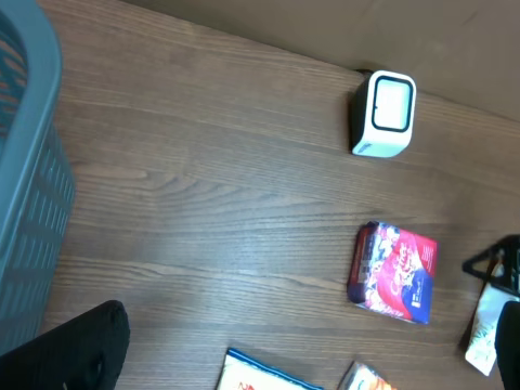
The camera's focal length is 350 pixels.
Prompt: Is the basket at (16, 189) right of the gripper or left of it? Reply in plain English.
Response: Hmm, left.

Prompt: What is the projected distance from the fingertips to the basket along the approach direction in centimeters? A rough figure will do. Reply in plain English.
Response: 11 cm from the fingertips.

